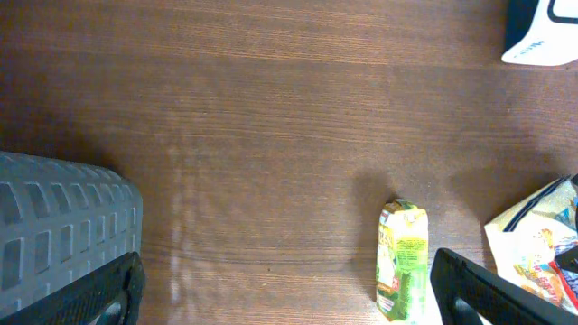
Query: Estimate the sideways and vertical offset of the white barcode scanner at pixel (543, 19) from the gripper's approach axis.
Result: 0.28 meters right; 0.07 meters up
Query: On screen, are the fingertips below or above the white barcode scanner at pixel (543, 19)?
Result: Below
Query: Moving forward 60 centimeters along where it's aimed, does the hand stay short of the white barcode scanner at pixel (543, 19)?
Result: No
